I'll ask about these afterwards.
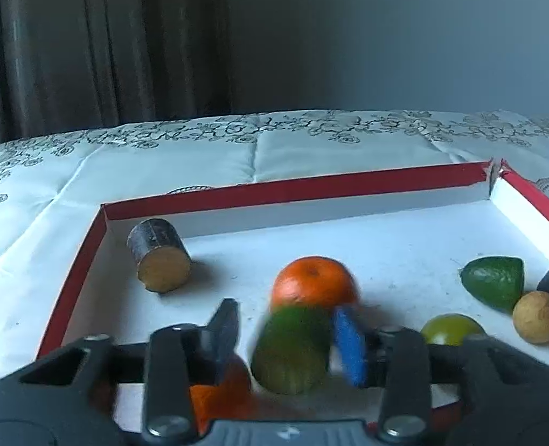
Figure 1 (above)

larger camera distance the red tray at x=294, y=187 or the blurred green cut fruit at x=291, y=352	the red tray
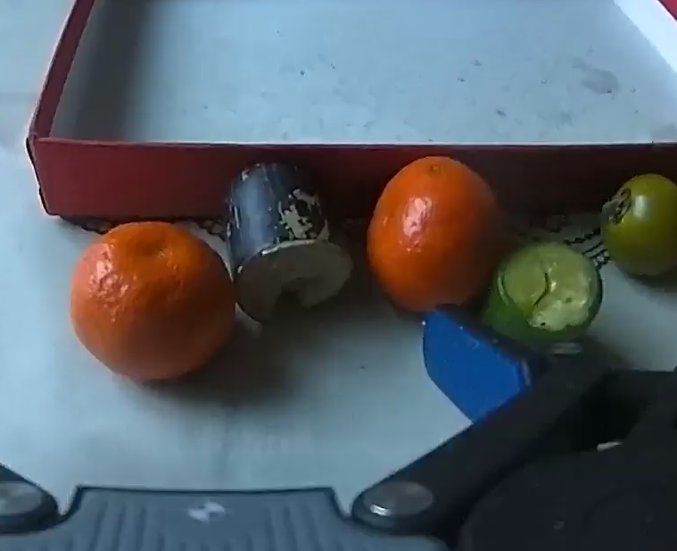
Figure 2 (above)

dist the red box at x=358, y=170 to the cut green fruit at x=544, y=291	0.070 metres
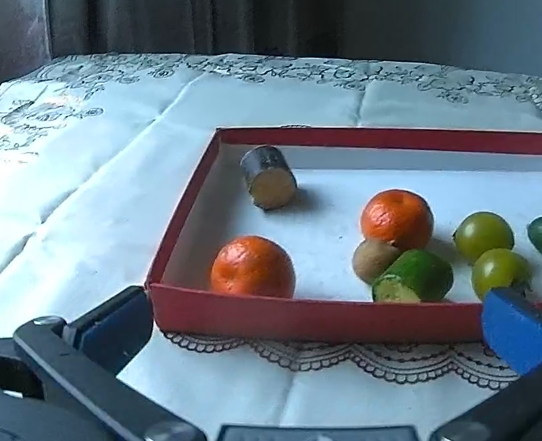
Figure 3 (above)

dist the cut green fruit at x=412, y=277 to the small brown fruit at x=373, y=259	0.033 metres
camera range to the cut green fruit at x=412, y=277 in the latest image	0.240 metres
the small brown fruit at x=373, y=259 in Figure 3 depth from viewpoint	0.268 metres
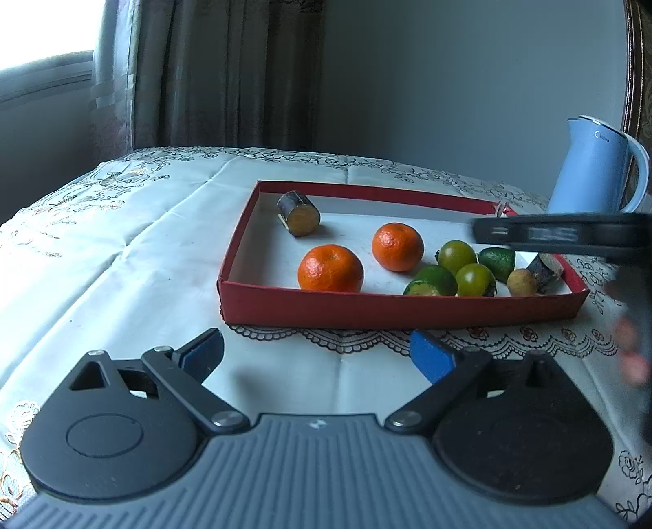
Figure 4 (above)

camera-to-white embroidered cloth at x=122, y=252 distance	0.236 metres
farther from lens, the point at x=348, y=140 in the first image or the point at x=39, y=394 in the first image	the point at x=348, y=140 in the first image
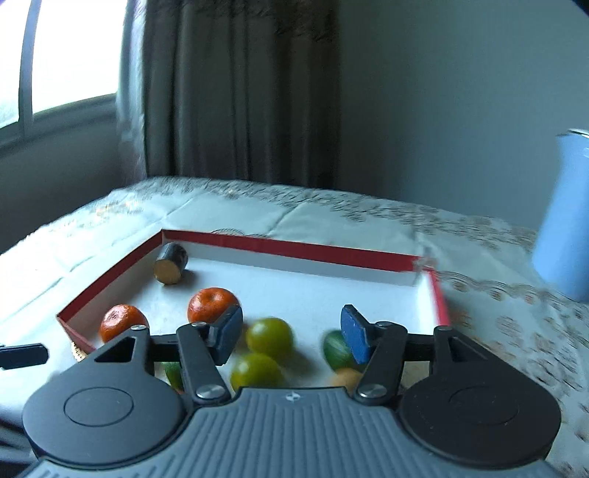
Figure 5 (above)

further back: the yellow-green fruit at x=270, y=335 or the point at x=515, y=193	the point at x=515, y=193
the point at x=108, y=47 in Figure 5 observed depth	0.599 metres
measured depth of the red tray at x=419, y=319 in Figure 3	0.230 metres
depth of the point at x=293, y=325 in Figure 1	0.143 metres
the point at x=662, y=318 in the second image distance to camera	0.215 metres
